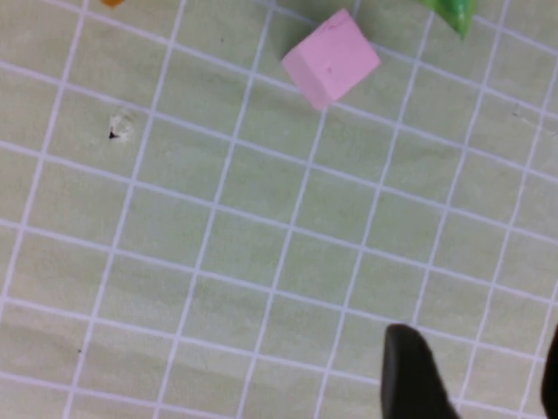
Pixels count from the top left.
[request] How far is the spot at pixel (x=535, y=340) from me, looking through this camera? Measure in cm. Answer in JSON.
[reply] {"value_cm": 36.3}
[request] How far apart are the spot at pixel (x=189, y=275) and the spot at pixel (x=117, y=301) in real space, point to point? Measure in cm. Answer in JSON.
[reply] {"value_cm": 4.2}
[request] Find out if the spot at pixel (x=48, y=396) is farther than 46 centimetres from the camera
Answer in JSON.
[reply] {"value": false}
[request] Estimate the distance from the camera to the spot at pixel (x=117, y=301). Measure in cm. Answer in JSON.
[reply] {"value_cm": 29.9}
[request] How far away from the viewer does the spot at pixel (x=549, y=132) sit? Measure in cm. Answer in JSON.
[reply] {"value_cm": 35.4}
[request] In the actual world, the spot at pixel (x=535, y=340) is how far from the spot at pixel (x=549, y=132)? Measure in cm. Answer in JSON.
[reply] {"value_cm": 14.1}
[request] I want to know how far the spot at pixel (x=248, y=369) is from the spot at pixel (x=48, y=396). Measure in cm. Answer in JSON.
[reply] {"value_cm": 11.2}
